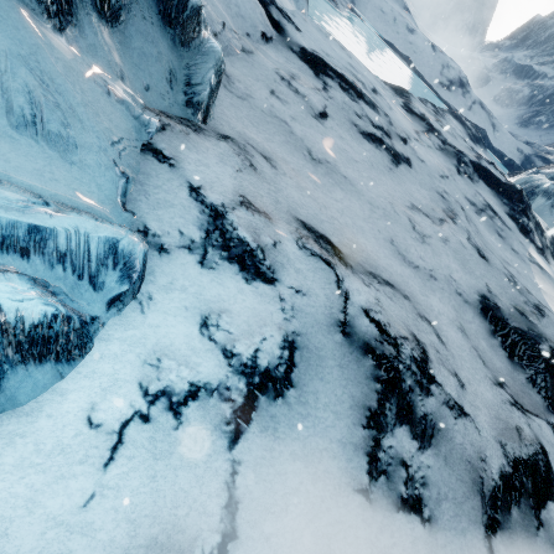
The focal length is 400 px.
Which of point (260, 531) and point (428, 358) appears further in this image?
point (428, 358)

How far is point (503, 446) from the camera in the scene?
5431mm

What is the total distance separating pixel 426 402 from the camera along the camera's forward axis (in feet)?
16.5

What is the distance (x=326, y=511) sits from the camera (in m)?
3.52

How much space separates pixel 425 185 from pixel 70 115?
36.6ft

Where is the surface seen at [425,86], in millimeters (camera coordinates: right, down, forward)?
(14435, -18092, 39488)

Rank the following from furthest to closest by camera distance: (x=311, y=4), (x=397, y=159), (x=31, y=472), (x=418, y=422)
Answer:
1. (x=311, y=4)
2. (x=397, y=159)
3. (x=418, y=422)
4. (x=31, y=472)

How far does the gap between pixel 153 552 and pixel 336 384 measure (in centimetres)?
253

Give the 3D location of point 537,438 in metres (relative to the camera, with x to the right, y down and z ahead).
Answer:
(4.49, 2.78, 6.29)

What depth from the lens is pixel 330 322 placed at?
4.94m

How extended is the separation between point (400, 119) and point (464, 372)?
13.5 m

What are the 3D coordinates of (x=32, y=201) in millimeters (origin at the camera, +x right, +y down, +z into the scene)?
(-1811, -541, 3175)

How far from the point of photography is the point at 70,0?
4.61m

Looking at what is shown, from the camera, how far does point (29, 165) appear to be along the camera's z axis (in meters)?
3.57

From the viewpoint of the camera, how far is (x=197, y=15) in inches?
246

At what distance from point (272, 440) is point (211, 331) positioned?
1.19m

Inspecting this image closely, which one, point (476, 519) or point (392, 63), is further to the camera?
point (392, 63)

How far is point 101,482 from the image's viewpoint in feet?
8.60

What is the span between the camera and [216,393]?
350cm

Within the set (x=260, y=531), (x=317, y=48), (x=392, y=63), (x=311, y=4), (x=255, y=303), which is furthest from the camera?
(x=392, y=63)

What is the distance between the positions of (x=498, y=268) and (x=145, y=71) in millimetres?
10019

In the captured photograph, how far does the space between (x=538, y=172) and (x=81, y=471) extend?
33669 millimetres

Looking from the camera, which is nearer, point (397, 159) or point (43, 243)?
point (43, 243)
